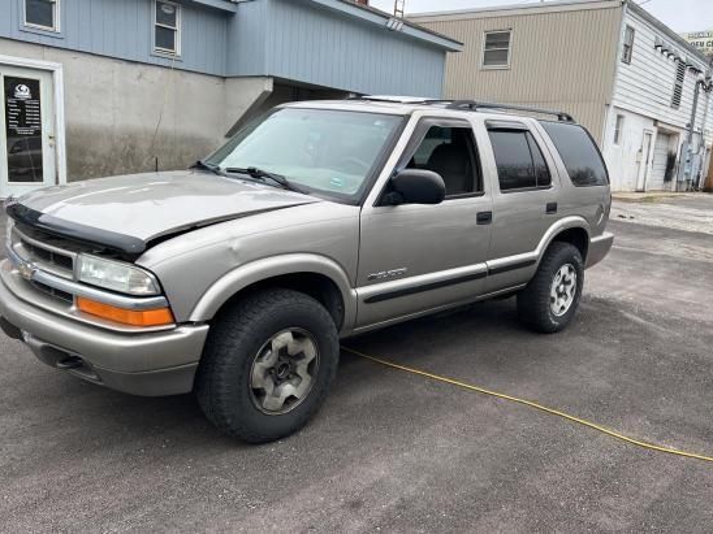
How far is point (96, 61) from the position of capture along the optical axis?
1222cm

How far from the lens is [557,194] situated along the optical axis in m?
5.20

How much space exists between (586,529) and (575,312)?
138 inches

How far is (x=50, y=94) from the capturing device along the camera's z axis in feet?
38.4

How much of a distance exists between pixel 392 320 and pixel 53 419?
1.99 meters

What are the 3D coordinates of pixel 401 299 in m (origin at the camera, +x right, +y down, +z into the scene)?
(0.28, 0.20, 3.97)

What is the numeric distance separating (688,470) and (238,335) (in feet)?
7.92

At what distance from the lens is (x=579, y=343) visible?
5.33m

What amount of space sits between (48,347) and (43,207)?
744mm

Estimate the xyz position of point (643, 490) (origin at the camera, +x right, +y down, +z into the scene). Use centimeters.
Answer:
(139, 109, 309)

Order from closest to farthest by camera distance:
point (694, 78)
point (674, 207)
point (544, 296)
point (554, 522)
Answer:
point (554, 522), point (544, 296), point (674, 207), point (694, 78)

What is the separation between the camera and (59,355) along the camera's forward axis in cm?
300

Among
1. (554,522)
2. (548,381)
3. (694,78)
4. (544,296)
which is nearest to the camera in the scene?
(554,522)

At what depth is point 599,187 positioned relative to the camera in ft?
19.0

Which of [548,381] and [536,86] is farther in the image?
[536,86]

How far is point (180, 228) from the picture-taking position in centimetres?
295

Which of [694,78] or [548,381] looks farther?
[694,78]

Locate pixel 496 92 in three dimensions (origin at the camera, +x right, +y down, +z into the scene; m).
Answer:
(4.98, -6.20, 22.71)

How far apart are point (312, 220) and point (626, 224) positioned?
12157 millimetres

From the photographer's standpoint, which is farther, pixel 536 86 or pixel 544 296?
pixel 536 86

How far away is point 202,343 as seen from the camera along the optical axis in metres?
2.97

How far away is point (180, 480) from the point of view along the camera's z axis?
2982mm

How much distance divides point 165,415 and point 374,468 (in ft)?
4.08
